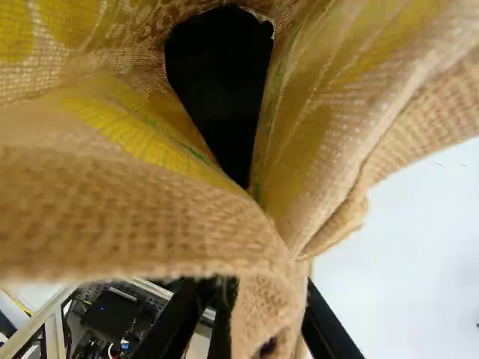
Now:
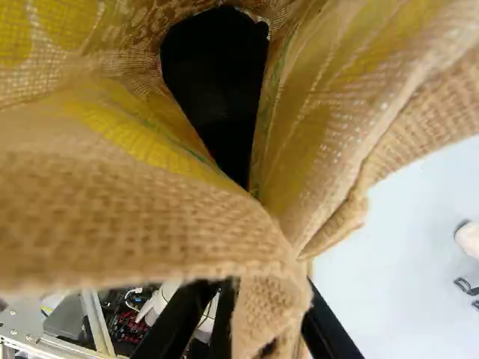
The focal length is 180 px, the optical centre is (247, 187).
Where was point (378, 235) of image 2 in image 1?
[404, 274]
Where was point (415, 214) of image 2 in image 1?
[448, 253]
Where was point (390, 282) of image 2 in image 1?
[409, 323]
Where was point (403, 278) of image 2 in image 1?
[424, 320]
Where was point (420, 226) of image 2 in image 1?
[452, 267]
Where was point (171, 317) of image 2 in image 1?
on the gripper
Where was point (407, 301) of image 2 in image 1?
[424, 342]
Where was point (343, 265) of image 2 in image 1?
[360, 303]
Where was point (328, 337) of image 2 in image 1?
on the gripper
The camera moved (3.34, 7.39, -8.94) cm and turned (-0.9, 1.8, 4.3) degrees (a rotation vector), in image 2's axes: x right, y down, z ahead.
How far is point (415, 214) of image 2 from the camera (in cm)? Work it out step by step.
Match in image 1: (448, 253)
Lens distortion: too large to triangulate
Estimated depth ≈ 83.4 cm
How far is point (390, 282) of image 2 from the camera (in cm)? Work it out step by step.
Match in image 1: (409, 323)
Lens distortion: too large to triangulate
Estimated depth ≈ 99.0 cm
